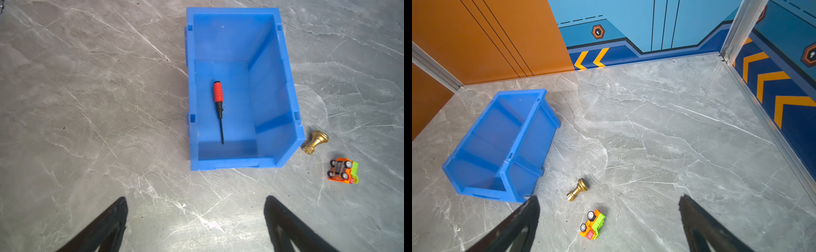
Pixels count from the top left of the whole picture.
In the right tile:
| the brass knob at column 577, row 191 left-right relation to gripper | Left. |
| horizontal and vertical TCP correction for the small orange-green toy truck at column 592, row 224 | 30 mm to the left / 191 mm down. |
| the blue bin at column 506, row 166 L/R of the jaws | Left. |
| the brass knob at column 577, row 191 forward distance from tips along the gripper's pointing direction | 151 mm. |
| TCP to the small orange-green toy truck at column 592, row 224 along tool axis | 93 mm. |
